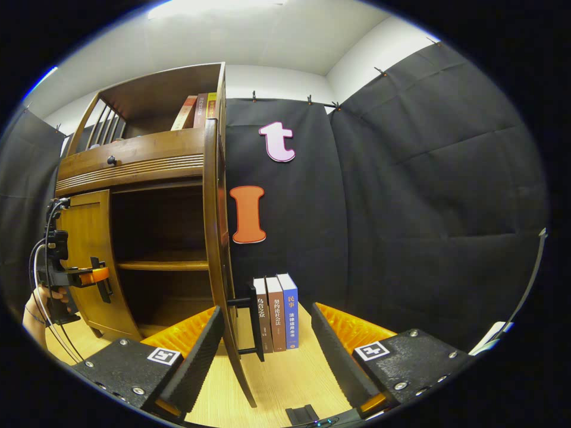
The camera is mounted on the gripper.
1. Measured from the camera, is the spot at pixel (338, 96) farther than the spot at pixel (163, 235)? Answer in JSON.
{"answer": true}
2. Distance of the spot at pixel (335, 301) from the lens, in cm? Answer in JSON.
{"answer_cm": 100.6}
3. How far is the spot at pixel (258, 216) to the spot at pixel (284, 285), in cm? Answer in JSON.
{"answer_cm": 52.1}
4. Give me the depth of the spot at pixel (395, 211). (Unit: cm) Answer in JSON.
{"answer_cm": 77.1}
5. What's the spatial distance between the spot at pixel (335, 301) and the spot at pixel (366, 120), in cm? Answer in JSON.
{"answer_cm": 118.2}
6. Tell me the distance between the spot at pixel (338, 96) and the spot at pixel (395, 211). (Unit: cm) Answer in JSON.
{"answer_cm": 170.6}
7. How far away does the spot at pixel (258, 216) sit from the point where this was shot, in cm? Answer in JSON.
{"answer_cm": 96.6}
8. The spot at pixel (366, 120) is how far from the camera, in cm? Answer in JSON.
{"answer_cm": 87.9}
